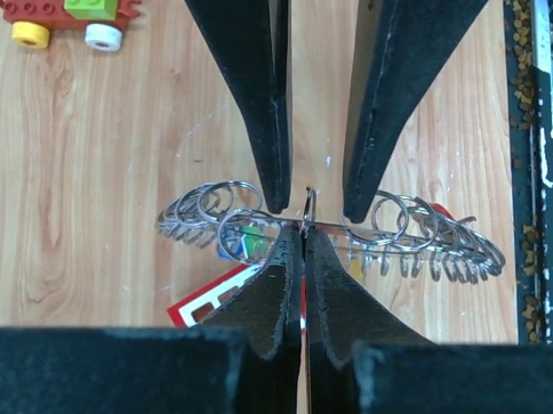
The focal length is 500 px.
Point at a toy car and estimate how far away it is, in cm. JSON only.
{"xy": [87, 3], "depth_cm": 36.8}
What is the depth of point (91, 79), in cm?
41.0
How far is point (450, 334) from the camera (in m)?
0.360
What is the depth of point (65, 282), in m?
0.389
